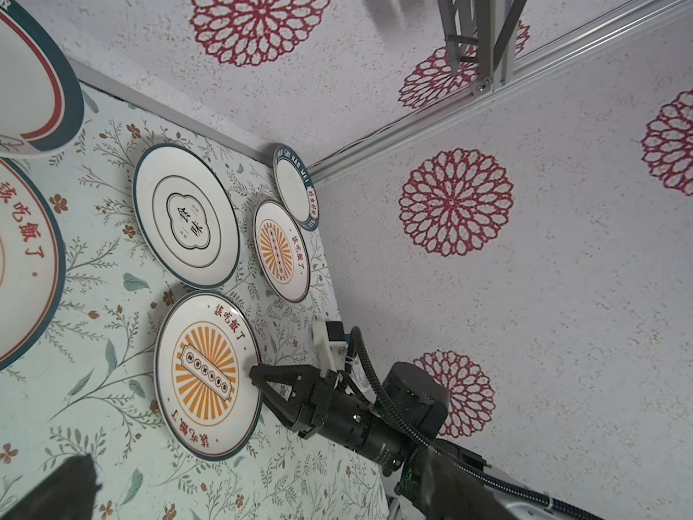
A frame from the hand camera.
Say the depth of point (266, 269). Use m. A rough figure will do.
Looks like 0.55 meters.
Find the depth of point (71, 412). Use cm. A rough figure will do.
The camera is 24 centimeters from point (71, 412).
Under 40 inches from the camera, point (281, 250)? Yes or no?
Yes
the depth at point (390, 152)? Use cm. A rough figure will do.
86 centimeters.
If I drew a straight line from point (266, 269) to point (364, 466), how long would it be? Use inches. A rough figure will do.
Approximately 17 inches.
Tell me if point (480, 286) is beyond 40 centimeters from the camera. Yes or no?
Yes
